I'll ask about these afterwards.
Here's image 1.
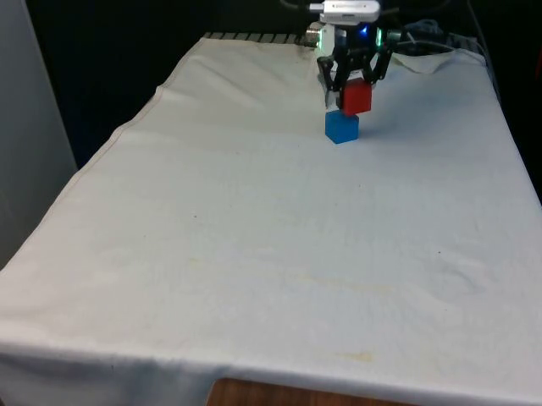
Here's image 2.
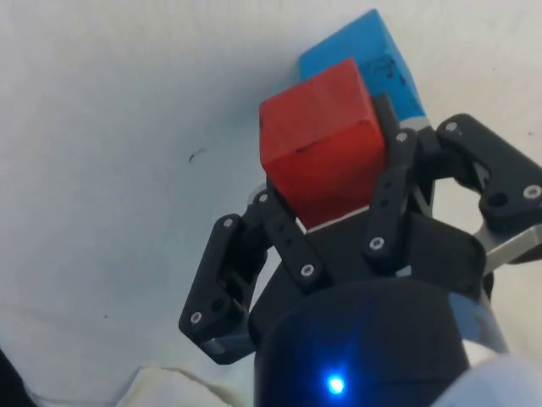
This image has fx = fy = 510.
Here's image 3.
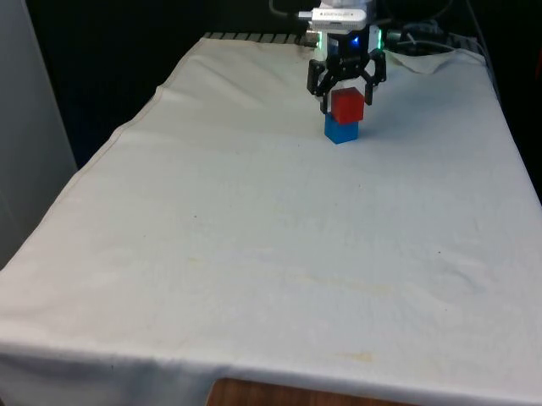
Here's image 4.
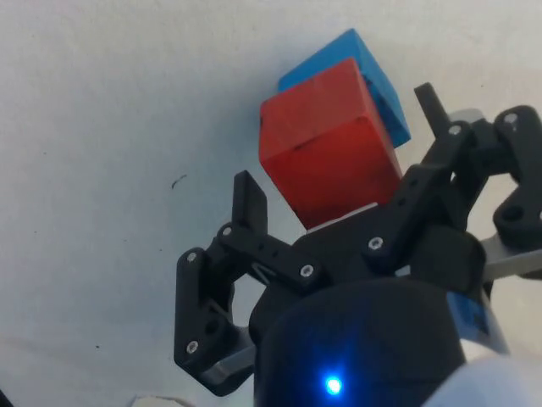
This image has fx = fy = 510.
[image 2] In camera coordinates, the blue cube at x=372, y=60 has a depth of twenty-six centimetres.
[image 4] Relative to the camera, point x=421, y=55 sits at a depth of twenty-nine centimetres.
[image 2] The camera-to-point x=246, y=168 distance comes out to thirty-seven centimetres.
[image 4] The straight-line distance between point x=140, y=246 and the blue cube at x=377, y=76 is twenty-two centimetres.
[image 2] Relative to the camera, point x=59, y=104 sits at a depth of thirty-three centimetres.
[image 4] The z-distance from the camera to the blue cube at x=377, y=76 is twenty-seven centimetres.
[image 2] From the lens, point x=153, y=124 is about thirty-four centimetres away.
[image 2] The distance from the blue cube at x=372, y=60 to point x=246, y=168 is fourteen centimetres.
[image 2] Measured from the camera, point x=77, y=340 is fifty-one centimetres away.
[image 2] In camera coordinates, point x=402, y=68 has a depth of twenty-eight centimetres.
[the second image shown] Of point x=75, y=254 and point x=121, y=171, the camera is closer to point x=121, y=171.
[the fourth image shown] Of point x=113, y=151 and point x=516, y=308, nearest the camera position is point x=113, y=151.
